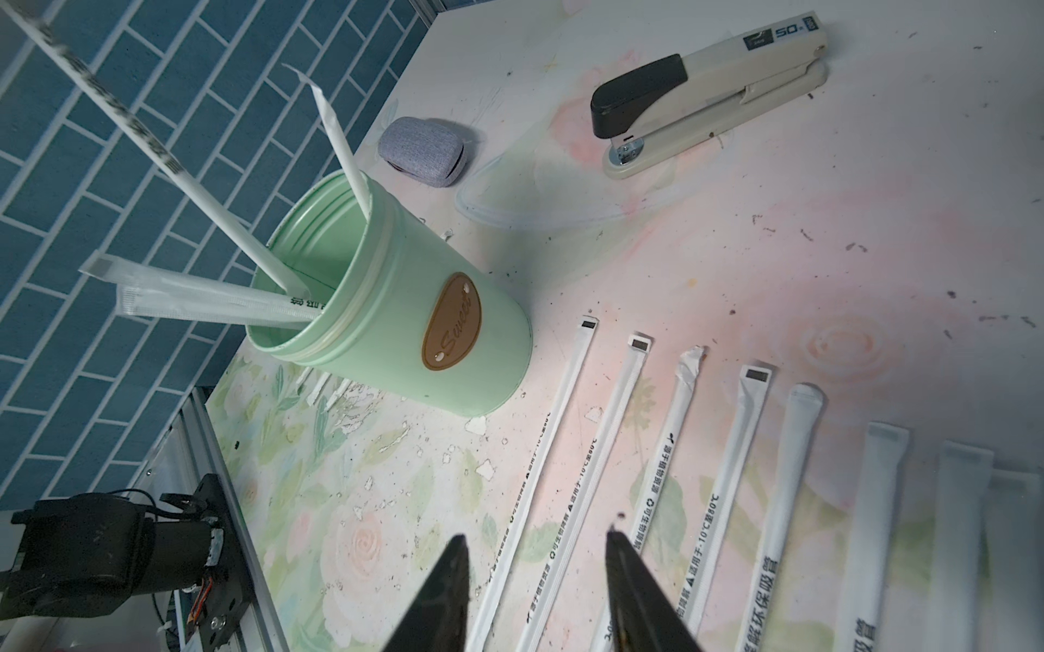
(1) Camera-frame coordinates of the brown oval label (x forward, y left, z up), in centimeters?
Solution: 21.9, 4.5, 0.9
(2) Hey, could you tell me where the laid-out straws sits relative to the gripper camera? Give me x, y, z in centimeters, with the axes defined as x forward, y left, z up.
Solution: 19.2, -14.0, -5.5
